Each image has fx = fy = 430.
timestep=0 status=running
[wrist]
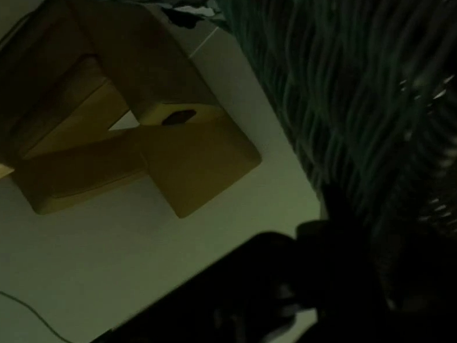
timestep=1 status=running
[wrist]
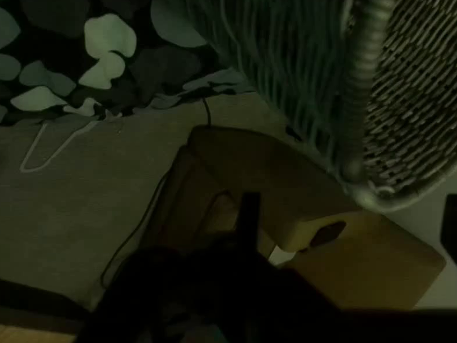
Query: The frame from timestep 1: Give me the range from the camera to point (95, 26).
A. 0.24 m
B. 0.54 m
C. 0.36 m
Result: C. 0.36 m
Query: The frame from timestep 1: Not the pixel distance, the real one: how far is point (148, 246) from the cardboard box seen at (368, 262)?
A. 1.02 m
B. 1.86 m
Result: A. 1.02 m
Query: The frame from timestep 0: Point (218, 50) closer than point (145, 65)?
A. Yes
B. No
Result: B. No
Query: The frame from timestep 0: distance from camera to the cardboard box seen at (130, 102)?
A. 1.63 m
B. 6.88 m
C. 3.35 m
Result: A. 1.63 m
